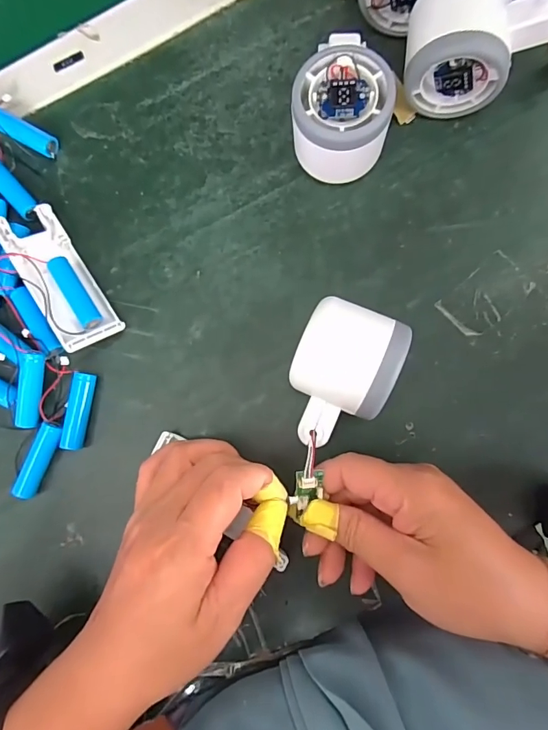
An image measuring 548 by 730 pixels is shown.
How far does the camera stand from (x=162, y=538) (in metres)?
0.20

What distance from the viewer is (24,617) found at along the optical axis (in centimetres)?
24.6

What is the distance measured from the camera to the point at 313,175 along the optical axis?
0.963ft

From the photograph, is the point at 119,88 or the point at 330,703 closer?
the point at 330,703

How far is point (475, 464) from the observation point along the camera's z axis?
0.27 metres

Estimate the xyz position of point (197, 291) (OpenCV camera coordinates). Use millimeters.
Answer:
(-52, -51, 296)

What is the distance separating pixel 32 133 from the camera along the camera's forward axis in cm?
29.8

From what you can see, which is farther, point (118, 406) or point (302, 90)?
point (118, 406)

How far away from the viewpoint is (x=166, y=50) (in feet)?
1.02

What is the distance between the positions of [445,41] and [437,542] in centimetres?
27.1

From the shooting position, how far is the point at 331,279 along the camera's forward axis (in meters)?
0.29

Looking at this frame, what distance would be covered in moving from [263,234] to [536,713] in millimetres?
294

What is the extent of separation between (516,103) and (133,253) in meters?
0.28

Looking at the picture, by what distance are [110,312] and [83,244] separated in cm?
5.5

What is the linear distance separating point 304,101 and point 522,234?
0.16 m

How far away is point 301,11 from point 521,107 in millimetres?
168

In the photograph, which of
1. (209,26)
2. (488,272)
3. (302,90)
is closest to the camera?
(302,90)

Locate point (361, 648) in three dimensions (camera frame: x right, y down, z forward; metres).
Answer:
(0.051, 0.165, 0.252)

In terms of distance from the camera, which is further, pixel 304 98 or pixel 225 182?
pixel 225 182

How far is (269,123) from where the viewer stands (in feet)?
0.99

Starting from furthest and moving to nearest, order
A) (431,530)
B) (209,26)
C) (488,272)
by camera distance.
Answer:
1. (209,26)
2. (488,272)
3. (431,530)

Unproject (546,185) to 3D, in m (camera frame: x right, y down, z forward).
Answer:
(0.179, -0.118, 0.284)

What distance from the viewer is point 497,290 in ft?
0.91
